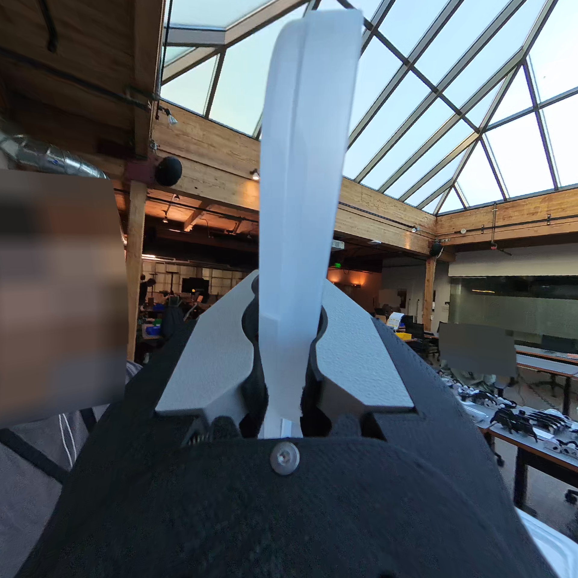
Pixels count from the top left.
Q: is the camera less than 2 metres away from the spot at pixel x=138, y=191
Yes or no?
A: no
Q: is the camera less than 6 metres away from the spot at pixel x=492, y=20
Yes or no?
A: yes
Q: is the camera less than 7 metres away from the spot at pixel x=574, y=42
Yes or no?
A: yes
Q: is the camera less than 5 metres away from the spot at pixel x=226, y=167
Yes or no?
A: yes
